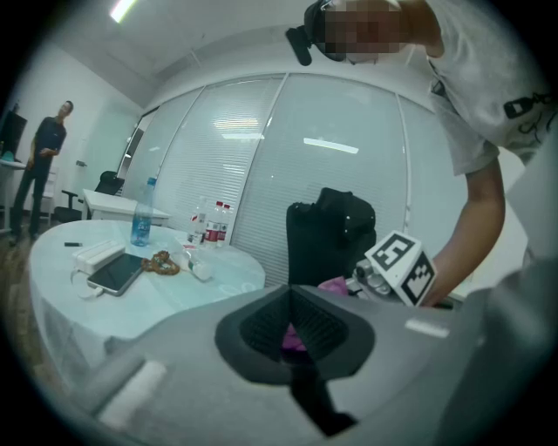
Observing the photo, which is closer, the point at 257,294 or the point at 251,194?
the point at 257,294

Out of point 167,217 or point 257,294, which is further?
point 167,217

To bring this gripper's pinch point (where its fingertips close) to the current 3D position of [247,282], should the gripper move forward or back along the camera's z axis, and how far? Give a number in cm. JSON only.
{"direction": "forward", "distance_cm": 25.4}

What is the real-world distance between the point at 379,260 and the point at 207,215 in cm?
68.5

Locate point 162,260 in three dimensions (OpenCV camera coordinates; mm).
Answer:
(-341, 114, 292)

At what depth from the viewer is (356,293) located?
0.166 metres

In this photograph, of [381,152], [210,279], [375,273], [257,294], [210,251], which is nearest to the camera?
[257,294]

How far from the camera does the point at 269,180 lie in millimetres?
879

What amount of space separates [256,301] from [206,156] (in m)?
1.294

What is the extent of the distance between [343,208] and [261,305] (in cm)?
62.8

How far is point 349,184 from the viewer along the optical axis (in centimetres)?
79.1

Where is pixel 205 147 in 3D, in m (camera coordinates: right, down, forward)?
(-0.701, -0.678, 1.017)

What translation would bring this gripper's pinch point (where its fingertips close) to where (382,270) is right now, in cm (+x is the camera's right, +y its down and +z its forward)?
(12.0, 1.0, 2.8)

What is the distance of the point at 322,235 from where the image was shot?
1.968 ft

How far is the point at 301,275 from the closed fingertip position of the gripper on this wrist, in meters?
0.484

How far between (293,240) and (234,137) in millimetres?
995

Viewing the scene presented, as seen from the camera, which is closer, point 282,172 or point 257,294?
point 257,294

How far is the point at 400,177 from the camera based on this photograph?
2.393 ft

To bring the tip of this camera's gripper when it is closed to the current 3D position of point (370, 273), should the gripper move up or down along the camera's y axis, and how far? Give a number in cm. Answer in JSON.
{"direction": "down", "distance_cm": 2.1}

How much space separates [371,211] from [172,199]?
159.3 cm

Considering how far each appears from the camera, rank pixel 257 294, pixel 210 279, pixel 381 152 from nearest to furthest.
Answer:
pixel 257 294 < pixel 210 279 < pixel 381 152

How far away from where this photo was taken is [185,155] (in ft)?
3.473

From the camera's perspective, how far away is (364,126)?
79.9cm

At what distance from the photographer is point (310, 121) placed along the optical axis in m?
0.871

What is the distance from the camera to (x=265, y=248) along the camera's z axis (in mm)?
842

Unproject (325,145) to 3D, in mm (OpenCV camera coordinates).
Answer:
(314, -538, 837)

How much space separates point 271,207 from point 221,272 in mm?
556
